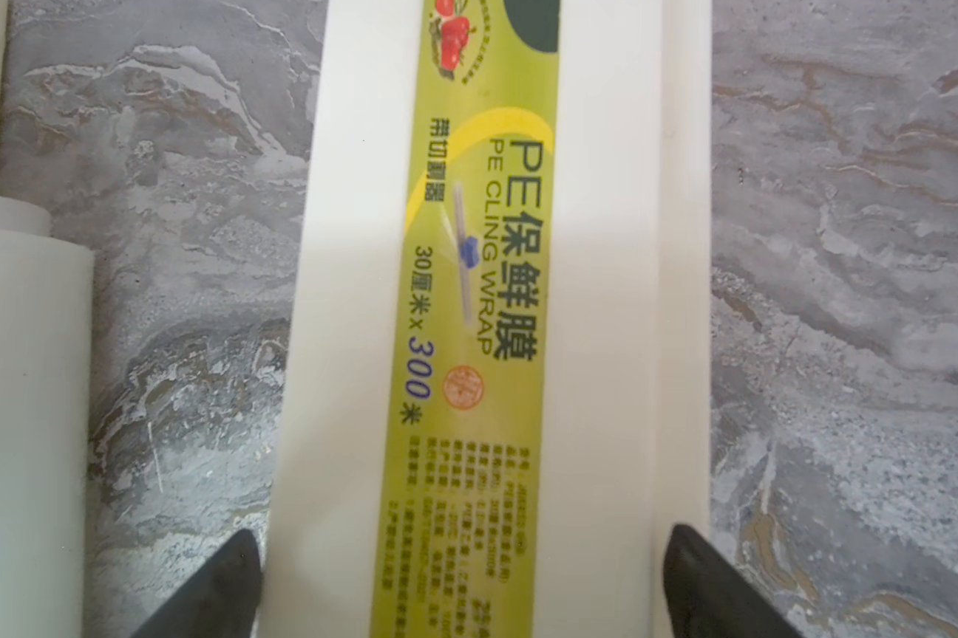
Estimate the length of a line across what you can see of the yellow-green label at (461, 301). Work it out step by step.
Actual size ≈ 2.9 cm
Opposite edges: (398, 298), (546, 306)
Size in the image = sqrt((546 - 398)^2 + (306 - 298)^2) = 148 px
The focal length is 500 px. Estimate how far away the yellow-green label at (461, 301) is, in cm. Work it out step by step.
Depth = focal length * actual size / size in the image = 500 * 2.9 / 148 = 9.8 cm
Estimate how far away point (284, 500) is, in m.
0.094
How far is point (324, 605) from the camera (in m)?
0.090
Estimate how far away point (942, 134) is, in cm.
17.9
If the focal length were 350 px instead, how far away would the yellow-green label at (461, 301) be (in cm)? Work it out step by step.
Depth = focal length * actual size / size in the image = 350 * 2.9 / 148 = 6.9 cm
